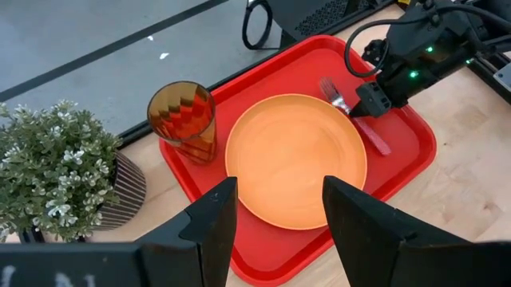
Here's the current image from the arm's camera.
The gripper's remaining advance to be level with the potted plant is 14 cm.
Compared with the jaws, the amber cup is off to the left.
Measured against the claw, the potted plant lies left.
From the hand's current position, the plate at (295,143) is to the right.
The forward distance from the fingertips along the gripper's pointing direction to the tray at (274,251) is 24 cm.
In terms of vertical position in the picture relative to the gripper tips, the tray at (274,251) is further down.
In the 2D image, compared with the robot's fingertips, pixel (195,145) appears higher.
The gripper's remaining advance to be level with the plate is 36 cm.
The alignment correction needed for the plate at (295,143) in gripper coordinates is 6 cm to the right and 11 cm down.
